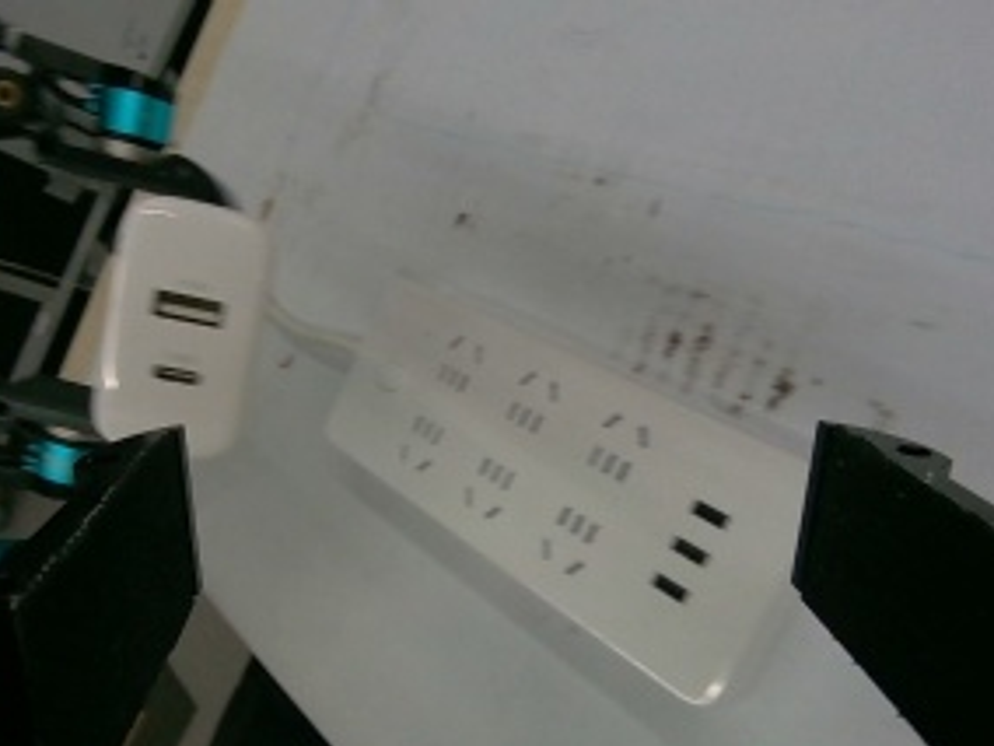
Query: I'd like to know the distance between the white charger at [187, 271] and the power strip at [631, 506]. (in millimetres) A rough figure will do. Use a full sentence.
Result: Going straight from the white charger at [187, 271] to the power strip at [631, 506] covers 176 mm.
